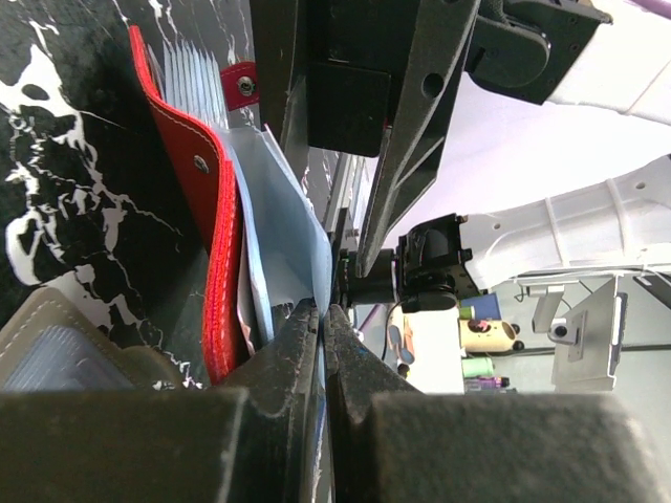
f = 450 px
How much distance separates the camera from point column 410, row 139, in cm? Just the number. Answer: 18.2
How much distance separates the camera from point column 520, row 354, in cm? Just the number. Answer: 293.8
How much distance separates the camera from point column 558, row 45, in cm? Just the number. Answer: 25.7
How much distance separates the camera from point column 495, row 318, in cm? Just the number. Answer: 301.8
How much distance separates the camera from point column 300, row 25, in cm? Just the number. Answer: 18.4
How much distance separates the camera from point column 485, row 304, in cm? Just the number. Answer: 306.6
